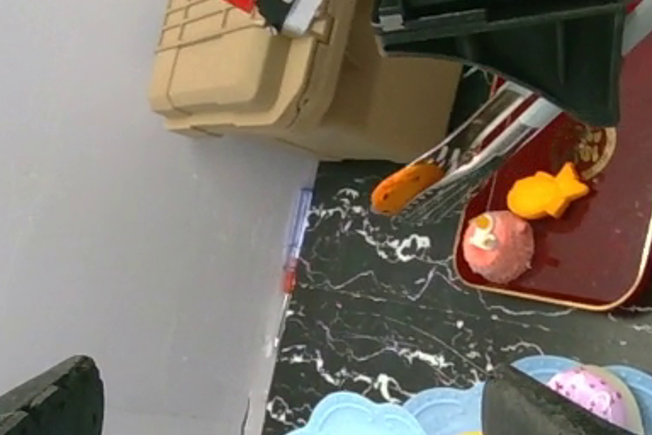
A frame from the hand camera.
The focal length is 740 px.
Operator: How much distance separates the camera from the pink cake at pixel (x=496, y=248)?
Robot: Approximately 55.5 cm
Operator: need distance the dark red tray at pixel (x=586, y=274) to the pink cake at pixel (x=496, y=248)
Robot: Approximately 6.8 cm
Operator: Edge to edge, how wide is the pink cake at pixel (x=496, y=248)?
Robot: Approximately 5.5 cm
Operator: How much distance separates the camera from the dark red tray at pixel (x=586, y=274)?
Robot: Approximately 51.9 cm
